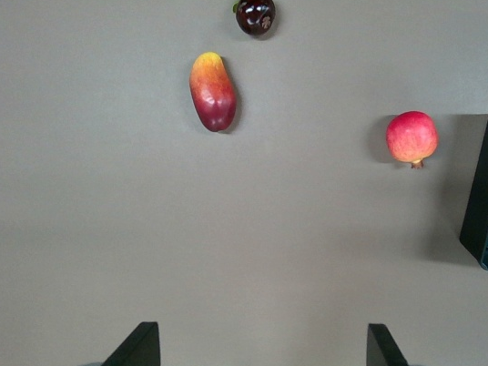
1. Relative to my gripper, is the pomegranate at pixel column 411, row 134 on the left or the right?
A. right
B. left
A.
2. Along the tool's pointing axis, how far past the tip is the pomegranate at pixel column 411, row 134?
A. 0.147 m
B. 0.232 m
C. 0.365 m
C.
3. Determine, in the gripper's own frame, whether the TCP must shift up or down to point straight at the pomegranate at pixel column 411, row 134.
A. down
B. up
B.
